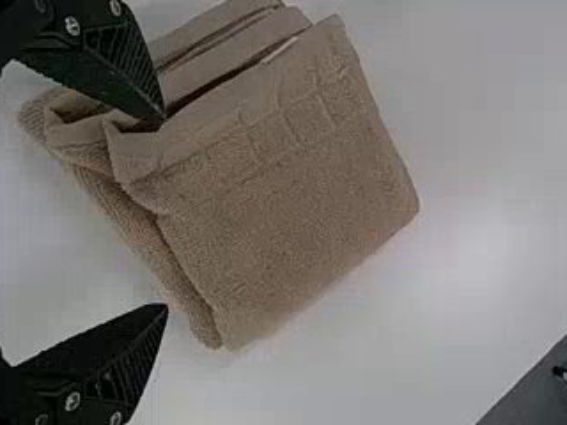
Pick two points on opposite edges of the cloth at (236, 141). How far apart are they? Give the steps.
Real size ≈ 19.4 cm
Edge pixels: (156, 40), (342, 273)
Size in the image = √((342 - 156)² + (273 - 40)²) = 298 px
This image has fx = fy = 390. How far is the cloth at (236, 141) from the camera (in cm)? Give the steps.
Distance from the camera = focal length × real size / size in the image = 390 × 19.4 / 298 = 25.4 cm
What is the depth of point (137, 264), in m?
0.264
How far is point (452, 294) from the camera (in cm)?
36.5
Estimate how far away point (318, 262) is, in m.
0.272
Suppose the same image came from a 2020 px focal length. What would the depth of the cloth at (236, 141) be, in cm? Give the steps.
Distance from the camera = focal length × real size / size in the image = 2020 × 19.4 / 298 = 131.5 cm
